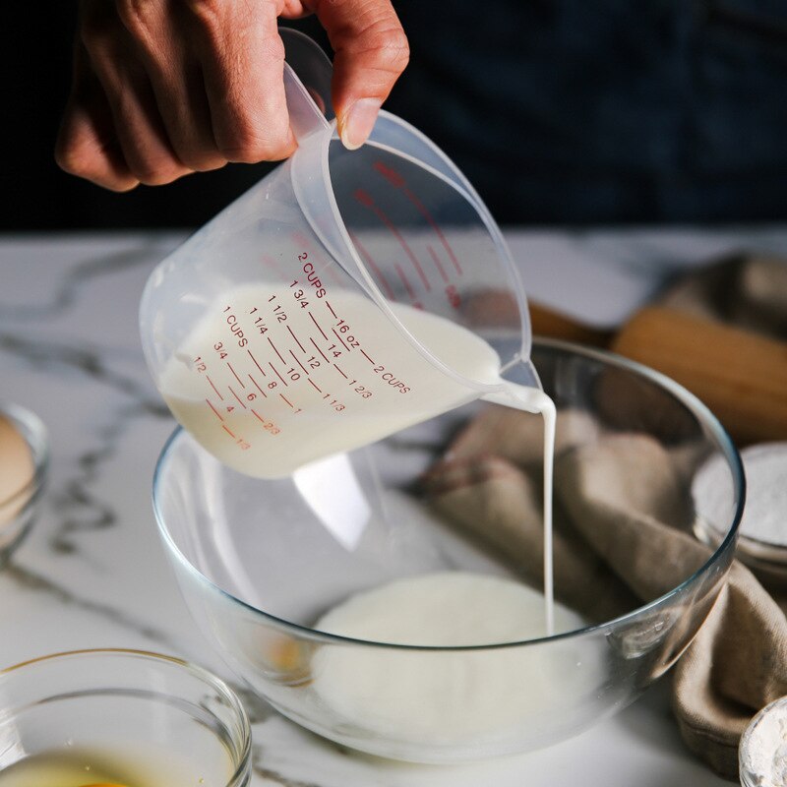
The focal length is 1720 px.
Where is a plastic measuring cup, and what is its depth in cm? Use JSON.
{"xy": [336, 297], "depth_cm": 55.4}
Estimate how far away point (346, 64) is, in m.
0.590
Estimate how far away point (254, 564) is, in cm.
69.8
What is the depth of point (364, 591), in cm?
69.4
